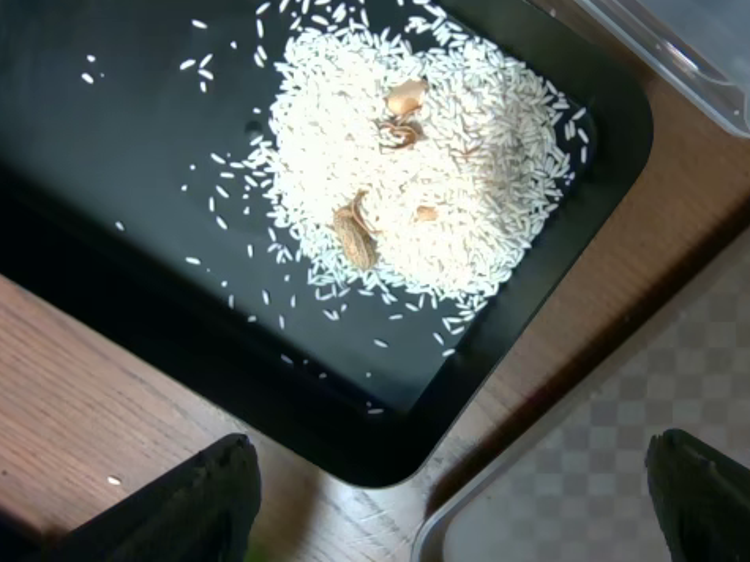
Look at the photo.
Which direction, up or down in its own view, must the hand go to point right at the black tray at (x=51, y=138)?

up

the depth at the black tray (centimeters)?

around 22.3 cm

Which way is the black tray from the gripper, left or right?

left

